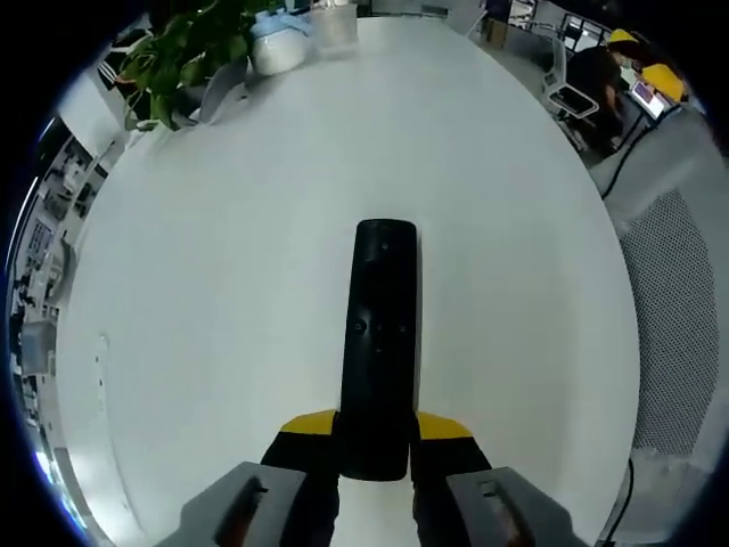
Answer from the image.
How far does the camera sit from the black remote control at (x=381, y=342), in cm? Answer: It's roughly 11.6 centimeters from the lens.
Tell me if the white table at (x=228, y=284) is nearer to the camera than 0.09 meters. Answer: No
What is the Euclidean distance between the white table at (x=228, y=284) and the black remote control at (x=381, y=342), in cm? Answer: ~12.5 centimeters
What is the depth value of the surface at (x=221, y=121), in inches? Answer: The surface at (x=221, y=121) sits about 9.4 inches away.
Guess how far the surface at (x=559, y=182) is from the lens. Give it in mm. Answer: About 172 millimeters from the camera.
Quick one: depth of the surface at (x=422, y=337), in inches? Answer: 5.5 inches, roughly.
